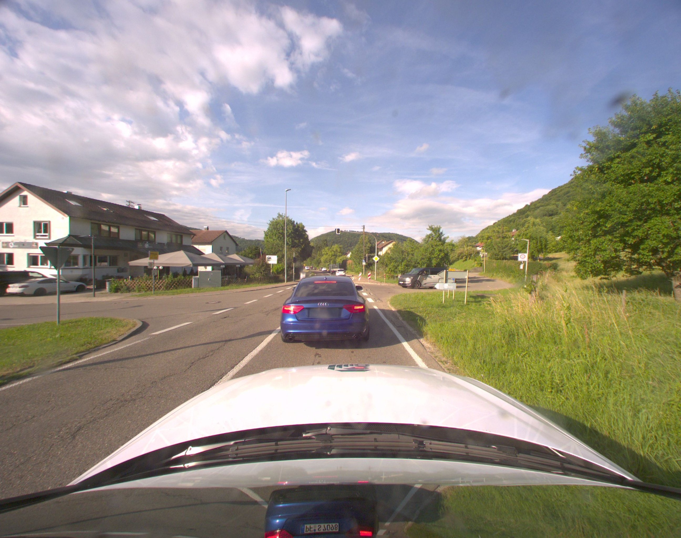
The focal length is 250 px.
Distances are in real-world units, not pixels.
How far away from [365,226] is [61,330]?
46.8 m

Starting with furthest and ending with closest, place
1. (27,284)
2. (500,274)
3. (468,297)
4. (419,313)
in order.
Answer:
(500,274) > (27,284) > (468,297) > (419,313)

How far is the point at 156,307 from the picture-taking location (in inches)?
497

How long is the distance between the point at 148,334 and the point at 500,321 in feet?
28.8

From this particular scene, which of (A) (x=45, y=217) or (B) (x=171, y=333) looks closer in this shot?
(B) (x=171, y=333)

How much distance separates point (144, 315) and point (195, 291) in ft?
34.5

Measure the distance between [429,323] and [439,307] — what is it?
10.6 ft

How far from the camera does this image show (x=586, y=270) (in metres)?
10.2

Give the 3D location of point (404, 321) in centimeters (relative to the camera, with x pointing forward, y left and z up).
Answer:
(734, -169, -154)

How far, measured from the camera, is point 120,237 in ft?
95.7

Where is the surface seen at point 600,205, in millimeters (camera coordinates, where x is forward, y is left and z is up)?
(8979, -8991, 2175)

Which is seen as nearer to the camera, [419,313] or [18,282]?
[419,313]

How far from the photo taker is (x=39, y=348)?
5.91 m

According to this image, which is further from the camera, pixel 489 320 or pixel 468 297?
pixel 468 297

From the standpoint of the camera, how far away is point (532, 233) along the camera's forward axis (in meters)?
39.8

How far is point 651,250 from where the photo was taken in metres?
9.91

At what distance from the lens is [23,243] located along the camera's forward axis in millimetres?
24997

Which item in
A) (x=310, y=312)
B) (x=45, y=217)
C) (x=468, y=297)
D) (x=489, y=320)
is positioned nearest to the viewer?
(x=310, y=312)

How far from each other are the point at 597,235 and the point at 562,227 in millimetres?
2023

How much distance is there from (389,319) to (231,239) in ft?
178

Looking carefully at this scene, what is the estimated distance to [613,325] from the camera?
5.46m

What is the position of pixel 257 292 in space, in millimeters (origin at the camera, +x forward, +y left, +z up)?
(18805, 6512, -1846)

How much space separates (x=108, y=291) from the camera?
21693 mm
